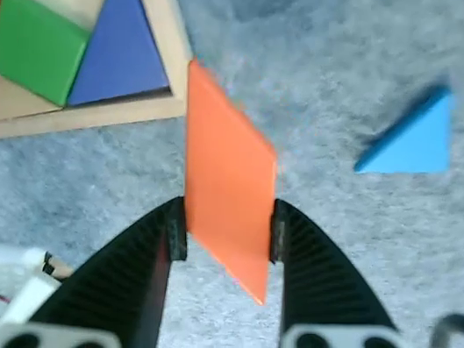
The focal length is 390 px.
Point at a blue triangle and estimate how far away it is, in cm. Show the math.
Pixel: (415, 146)
Edge pixels: (396, 124), (435, 172)
Size in pixels = sqrt((435 - 396)**2 + (172 - 124)**2) = 62 px
Actual size ~ 2.5 cm
Distance from the camera = focal length * actual size / size in pixels = 390 * 2.5 / 62 = 15.7 cm
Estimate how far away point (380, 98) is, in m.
0.156
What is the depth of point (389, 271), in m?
0.204
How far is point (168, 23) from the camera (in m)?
0.146
